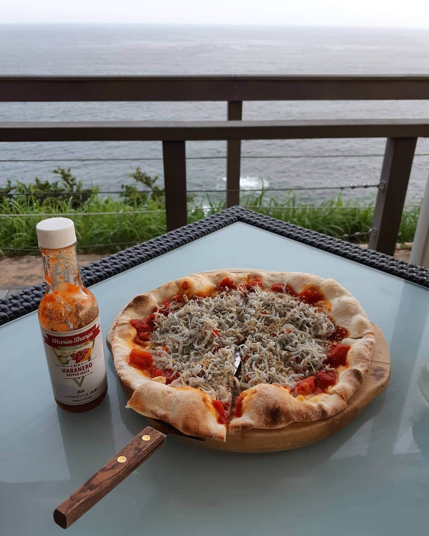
Which is larger when measured along its greatest length, the puffy pizza crust @ (257, 396) or the hot sauce bottle? puffy pizza crust
How wide is the hot sauce bottle, so I know how far to open the claw (mm)? A rough figure will do. 49
How wide must the gripper open to fit around the white bottle cap (mm)? A rough figure will do. 29
Looking at this picture, how long is the pizza (mm)? A rough figure will do. 254
Estimate the real-world distance between the puffy pizza crust @ (257, 396) and the pizza @ (269, 339). (Unit: mm) A rough figure will do. 103
How far from the camera would you say the puffy pizza crust @ (257, 396) is (mm)? A rough figure will do. 574
Report the depth value at the white bottle cap. (Unit: mm) A rough figure will do. 519
